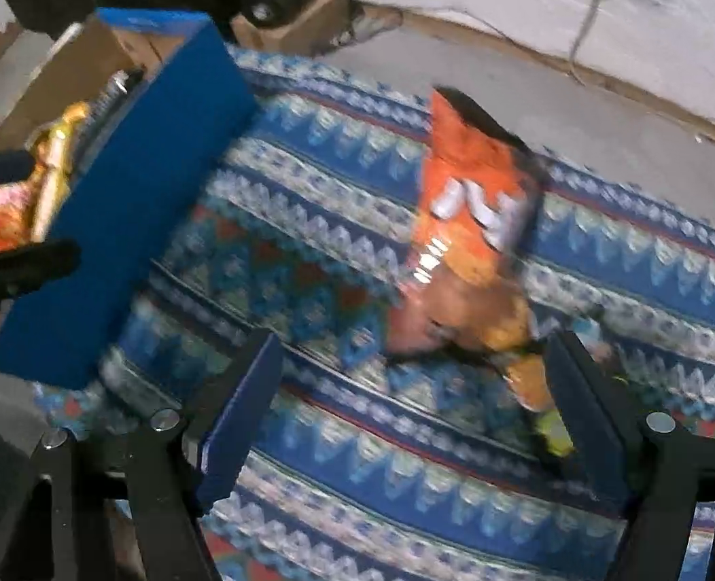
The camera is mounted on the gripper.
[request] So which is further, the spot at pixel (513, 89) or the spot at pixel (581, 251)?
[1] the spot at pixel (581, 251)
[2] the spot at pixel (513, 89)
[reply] 2
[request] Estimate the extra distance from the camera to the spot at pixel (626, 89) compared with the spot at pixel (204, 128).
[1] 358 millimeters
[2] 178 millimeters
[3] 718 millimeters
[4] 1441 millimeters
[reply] 1
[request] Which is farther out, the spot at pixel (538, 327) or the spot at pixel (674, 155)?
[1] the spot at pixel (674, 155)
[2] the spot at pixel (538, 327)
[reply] 1
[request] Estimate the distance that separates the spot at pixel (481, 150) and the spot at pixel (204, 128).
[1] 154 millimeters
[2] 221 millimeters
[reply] 2
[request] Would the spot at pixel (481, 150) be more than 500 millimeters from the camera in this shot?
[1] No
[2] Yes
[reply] 1
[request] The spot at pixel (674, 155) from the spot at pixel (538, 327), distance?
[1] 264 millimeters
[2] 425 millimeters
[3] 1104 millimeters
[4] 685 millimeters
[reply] 4
